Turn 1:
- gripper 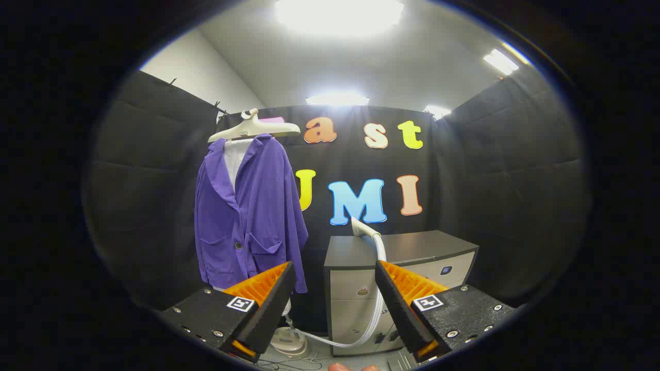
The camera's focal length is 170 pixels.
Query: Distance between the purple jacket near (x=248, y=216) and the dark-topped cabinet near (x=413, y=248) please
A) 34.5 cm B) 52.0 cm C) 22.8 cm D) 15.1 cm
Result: B)
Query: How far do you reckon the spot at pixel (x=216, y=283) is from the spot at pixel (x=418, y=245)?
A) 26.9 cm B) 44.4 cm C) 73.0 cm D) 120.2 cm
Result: C)
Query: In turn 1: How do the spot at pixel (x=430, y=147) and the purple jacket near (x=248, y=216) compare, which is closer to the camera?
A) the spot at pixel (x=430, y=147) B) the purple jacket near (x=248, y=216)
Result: B)
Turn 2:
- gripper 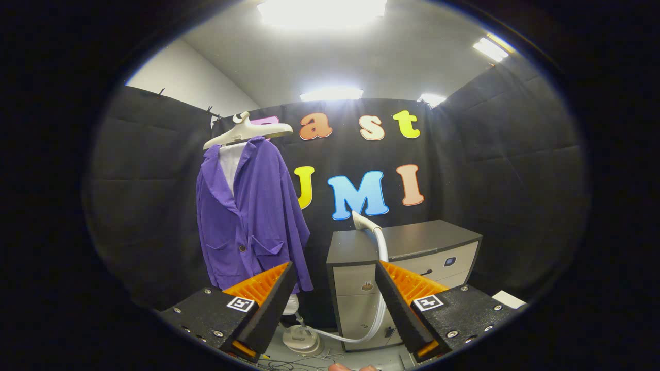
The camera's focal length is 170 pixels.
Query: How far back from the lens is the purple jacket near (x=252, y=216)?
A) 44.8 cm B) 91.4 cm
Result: A)
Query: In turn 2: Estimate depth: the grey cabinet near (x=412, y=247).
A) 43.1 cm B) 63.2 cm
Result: A)
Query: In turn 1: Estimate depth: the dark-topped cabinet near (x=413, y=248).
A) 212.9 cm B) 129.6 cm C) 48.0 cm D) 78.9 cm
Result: C)
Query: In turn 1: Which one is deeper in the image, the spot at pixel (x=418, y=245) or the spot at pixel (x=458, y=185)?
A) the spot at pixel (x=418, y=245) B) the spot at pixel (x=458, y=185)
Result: B)
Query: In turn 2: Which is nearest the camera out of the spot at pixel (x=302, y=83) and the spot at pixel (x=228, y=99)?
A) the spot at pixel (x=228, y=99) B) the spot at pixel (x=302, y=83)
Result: A)
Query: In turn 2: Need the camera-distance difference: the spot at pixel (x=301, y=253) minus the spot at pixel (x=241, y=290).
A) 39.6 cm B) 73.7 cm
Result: A)
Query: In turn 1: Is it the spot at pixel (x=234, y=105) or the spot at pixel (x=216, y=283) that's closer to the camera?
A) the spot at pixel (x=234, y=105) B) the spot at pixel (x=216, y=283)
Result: B)
